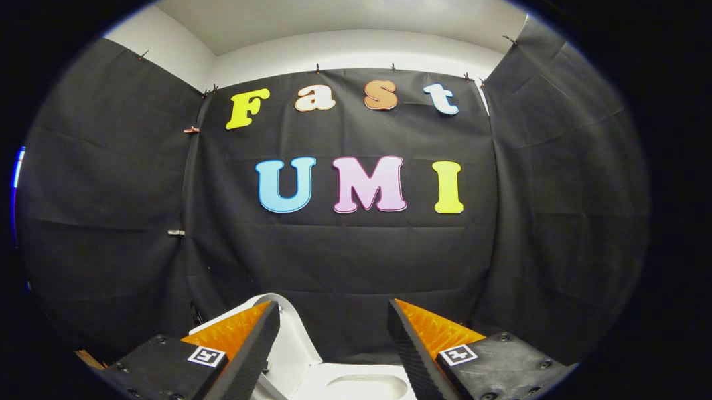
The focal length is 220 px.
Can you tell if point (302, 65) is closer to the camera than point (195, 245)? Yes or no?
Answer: no
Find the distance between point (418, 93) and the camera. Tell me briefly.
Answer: It's roughly 1234 millimetres from the lens.
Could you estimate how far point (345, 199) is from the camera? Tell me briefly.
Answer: 1006 millimetres or so.
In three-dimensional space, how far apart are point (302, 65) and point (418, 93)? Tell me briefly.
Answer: About 954 millimetres apart.
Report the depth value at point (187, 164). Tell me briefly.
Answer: It's 1033 millimetres away.
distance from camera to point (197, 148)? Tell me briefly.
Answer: About 1079 millimetres from the camera.
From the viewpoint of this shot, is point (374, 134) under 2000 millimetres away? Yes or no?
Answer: yes
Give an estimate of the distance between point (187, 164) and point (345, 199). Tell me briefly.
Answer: My estimate is 994 millimetres.
